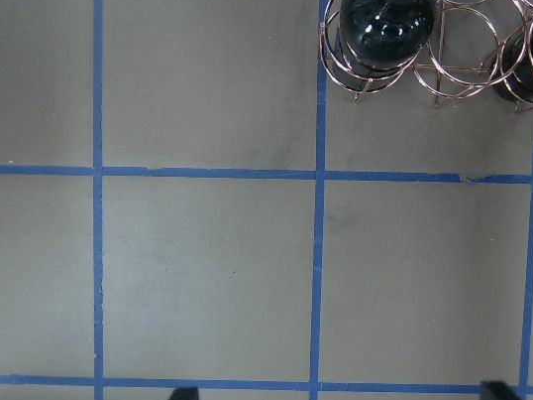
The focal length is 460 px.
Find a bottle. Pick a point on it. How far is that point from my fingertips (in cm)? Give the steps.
Where the fingertips would meet: at (337, 393), depth ≈ 16.0 cm
Bottle: at (386, 21), depth ≈ 31.5 cm
Forward = object depth − fingertip depth = 31.5 − 16.0 = 15.5 cm
Right of the fingertips ≈ 4.5 cm
Down from the fingertips ≈ -19.7 cm
Straight-line distance = √(forward² + right² + down²) = √(15.5² + 4.5² + (-19.7)²) = 25.5 cm
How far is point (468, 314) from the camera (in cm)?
51.4
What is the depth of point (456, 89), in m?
0.493
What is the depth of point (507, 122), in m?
0.497
